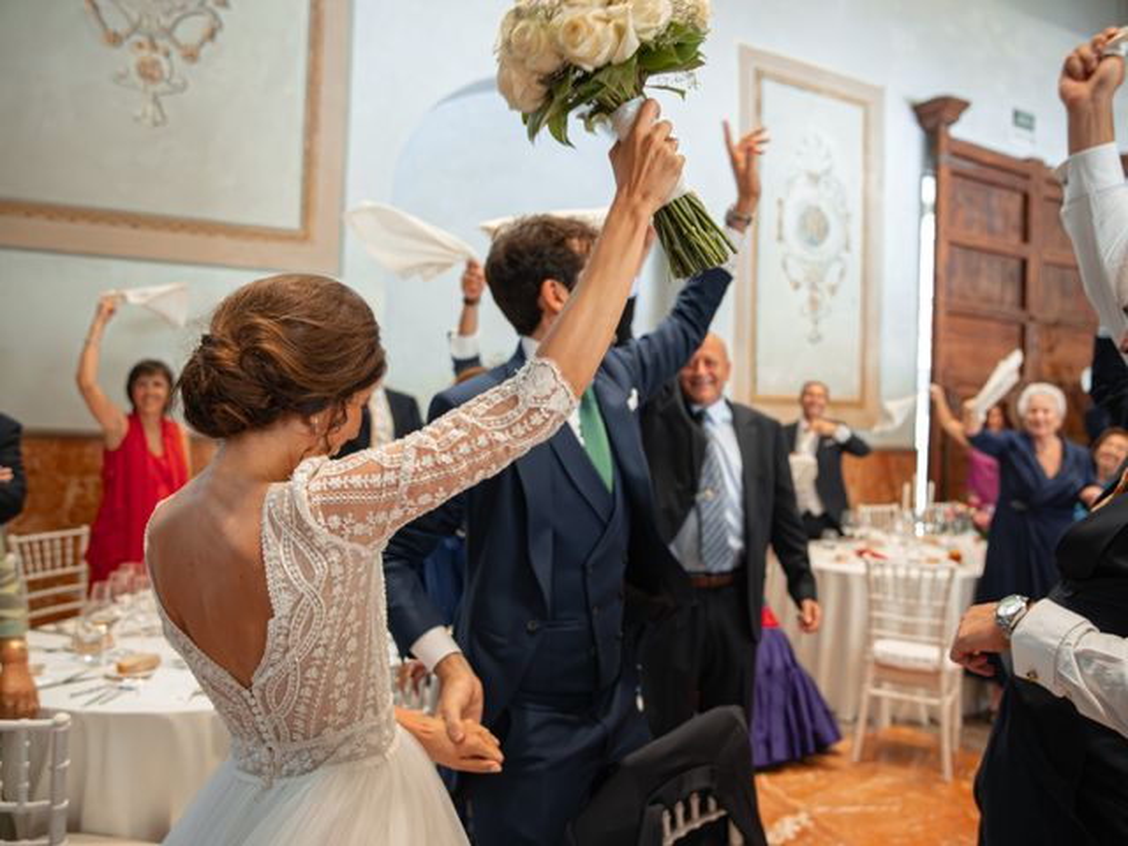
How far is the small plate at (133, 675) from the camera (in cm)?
250.1
